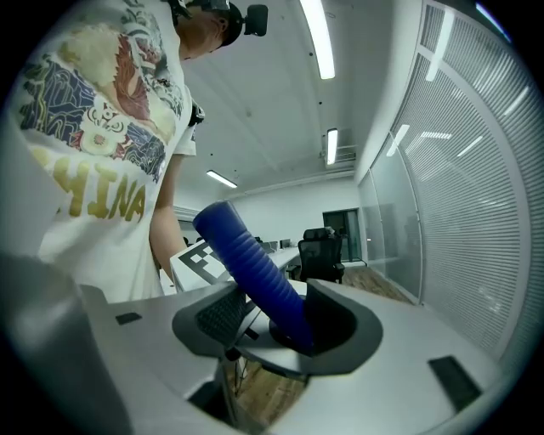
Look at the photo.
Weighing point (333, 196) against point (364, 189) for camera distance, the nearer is point (364, 189).
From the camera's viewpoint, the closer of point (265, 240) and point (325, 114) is point (325, 114).
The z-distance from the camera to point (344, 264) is 3.9 metres.
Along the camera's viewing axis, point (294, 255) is 2.3 metres out.
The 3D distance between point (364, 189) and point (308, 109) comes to 2.5 metres.
